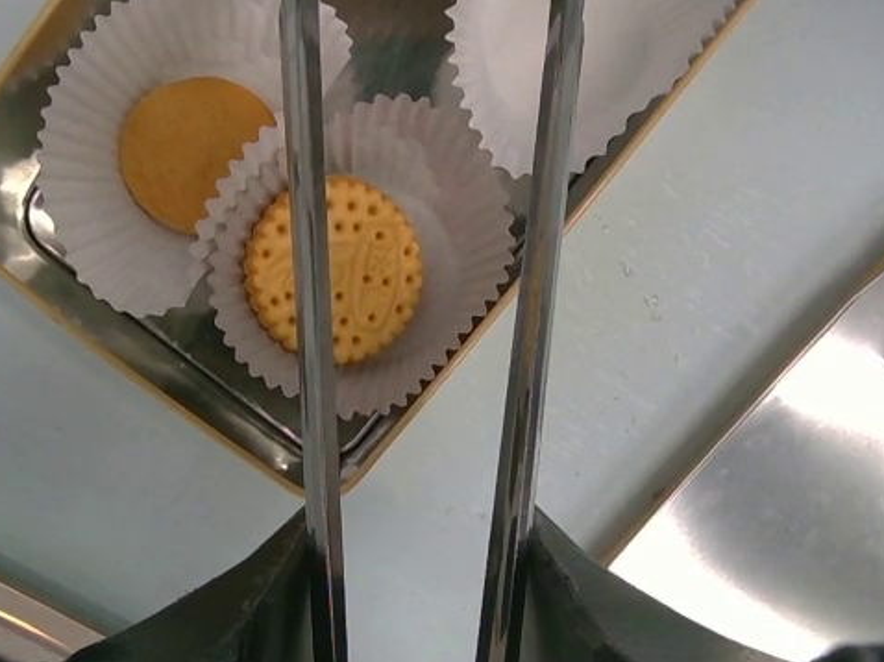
Suppose a sheet of paper hides the photo's right half. Would most of the silver tray located at (847, 518) be hidden?

yes

Sliding the orange cookie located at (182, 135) straight sideways out of the frame, which way is the shorter trip, left or right?

left

Bucketing x into two bins where bin 0 is the right half, which does the part of the silver tray located at (847, 518) fall in, column 0 or column 1?

column 0

If you stood in front of the camera, facing it, which way, right or left, would you turn your head to look straight at the orange cookie?

right

